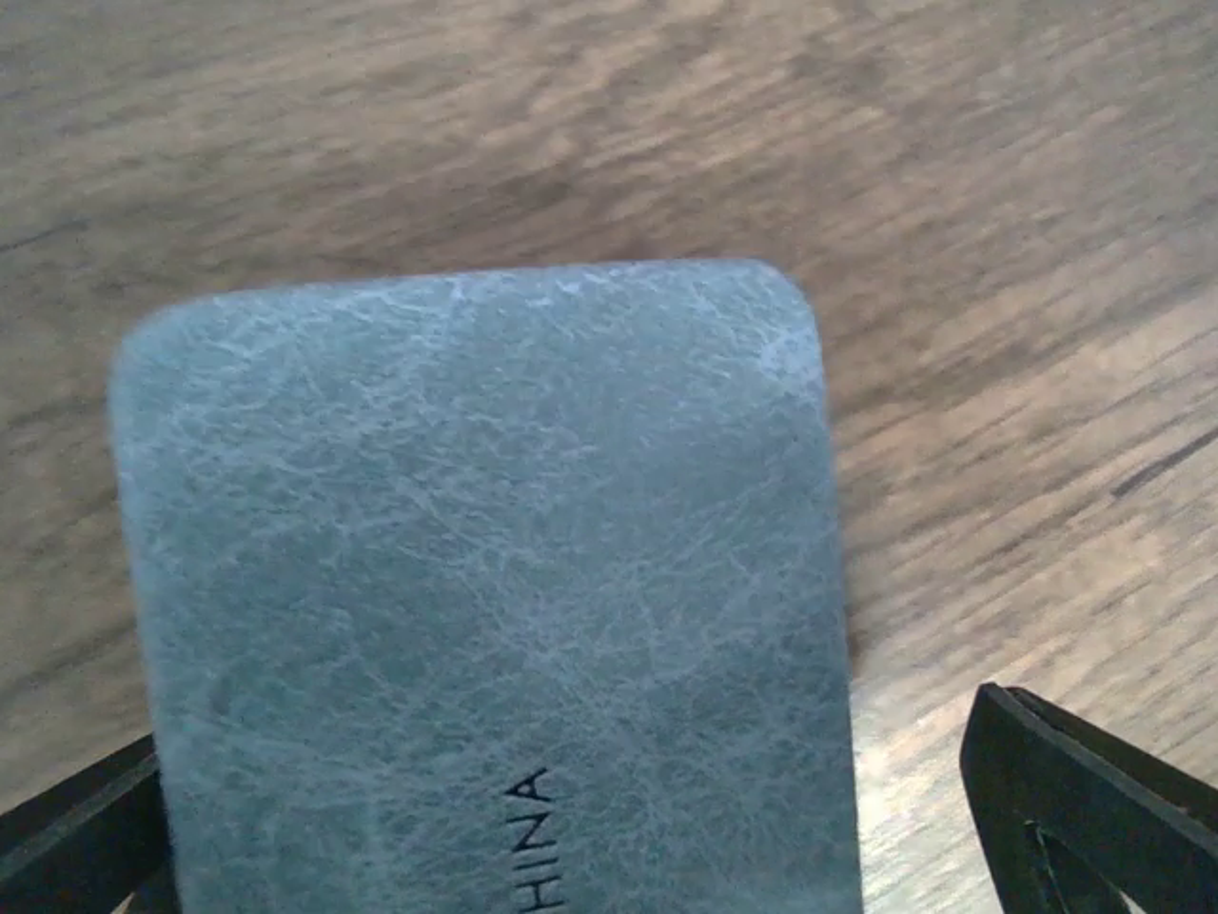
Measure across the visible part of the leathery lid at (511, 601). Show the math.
Physical size ≈ 6.4 cm
Edges: (139, 625), (842, 581)
Size in the image = sqrt((842 - 139)^2 + (625 - 581)^2) = 704 px
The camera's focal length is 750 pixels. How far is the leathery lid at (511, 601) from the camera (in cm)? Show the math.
Distance = focal length * physical size / size in the image = 750 * 6.4 / 704 = 6.8 cm
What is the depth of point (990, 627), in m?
0.116
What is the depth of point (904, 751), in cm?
11.5
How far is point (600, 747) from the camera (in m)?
0.070
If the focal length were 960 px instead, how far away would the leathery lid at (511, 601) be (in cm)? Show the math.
Distance = focal length * physical size / size in the image = 960 * 6.4 / 704 = 8.7 cm
